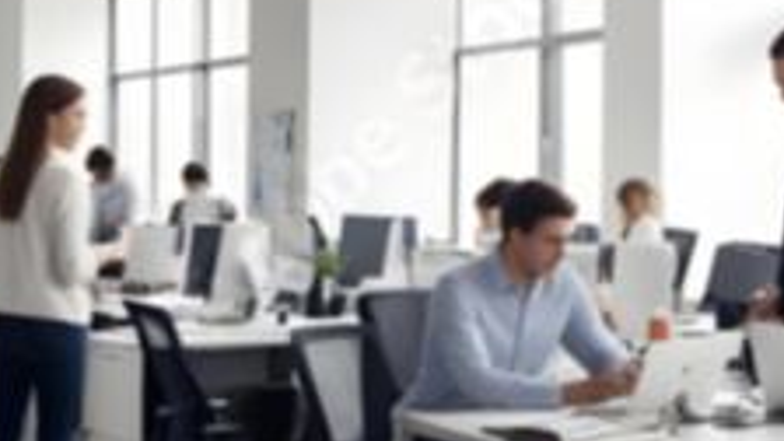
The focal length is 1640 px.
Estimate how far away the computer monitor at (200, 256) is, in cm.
724.6
